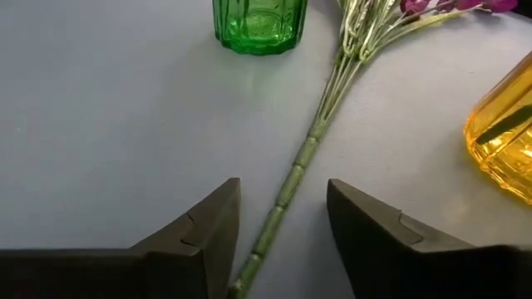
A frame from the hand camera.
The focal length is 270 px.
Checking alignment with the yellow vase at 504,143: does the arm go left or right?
Relative to my fingers, the yellow vase at 504,143 is on my right.
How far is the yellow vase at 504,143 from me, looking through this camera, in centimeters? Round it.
The estimated depth of the yellow vase at 504,143 from the camera is 11 cm.
